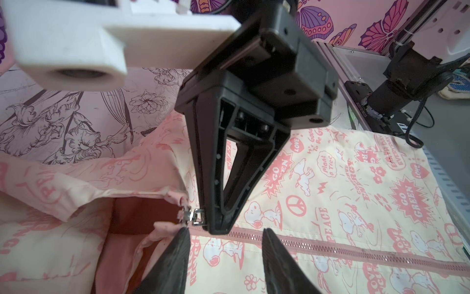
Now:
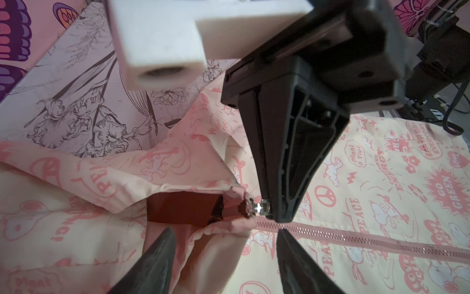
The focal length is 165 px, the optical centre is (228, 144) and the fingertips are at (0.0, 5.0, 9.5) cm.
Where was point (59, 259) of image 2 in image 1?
[3, 273]
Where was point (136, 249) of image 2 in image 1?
[91, 261]
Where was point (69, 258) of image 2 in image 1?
[14, 272]
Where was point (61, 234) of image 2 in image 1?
[9, 246]
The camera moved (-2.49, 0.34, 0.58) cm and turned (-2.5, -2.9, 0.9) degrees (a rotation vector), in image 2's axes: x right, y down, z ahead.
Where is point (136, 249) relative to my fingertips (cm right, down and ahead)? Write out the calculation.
Match in image 1: (91, 261)
Lens distortion: small
With the camera's turn undone = (91, 261) rotated by (2.5, 2.9, -0.9) degrees = (110, 248)
Parallax in x = 110 - 136 = -26 px
Pixels from centre = 110 - 228 = -118 px
Depth = (focal length * move right - pixels from centre * move ahead) / parallax = (165 * (-2.49) - (-118) * 0.58) / (-26) = (-410.85 - (-68.44)) / (-26) = -342.41 / (-26) = 13.2 cm
Right of the camera ≈ -7.3 cm
Down from the camera ≈ 7.9 cm
From the fingertips = (right, down, depth) - fingertips = (-7.3, 7.9, 13.2) - (0.0, 5.0, 9.5) = (-7.3, 2.9, 3.7) cm
Would closing now pinch that exact spot? no
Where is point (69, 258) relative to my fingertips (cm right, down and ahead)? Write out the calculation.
Match in image 1: (14, 272)
Lens distortion: small
With the camera's turn undone = (14, 272) rotated by (2.5, 2.9, -0.9) degrees = (43, 257)
Parallax in x = 43 - 69 = -26 px
Pixels from centre = 43 - 228 = -185 px
Depth = (focal length * move right - pixels from centre * move ahead) / parallax = (165 * (-2.49) - (-185) * 0.58) / (-26) = (-410.85 - (-107.3)) / (-26) = -303.55 / (-26) = 11.7 cm
Right of the camera ≈ -11.3 cm
Down from the camera ≈ 7.6 cm
From the fingertips = (right, down, depth) - fingertips = (-11.3, 7.6, 11.7) - (0.0, 5.0, 9.5) = (-11.3, 2.6, 2.2) cm
Would closing now pinch that exact spot? no
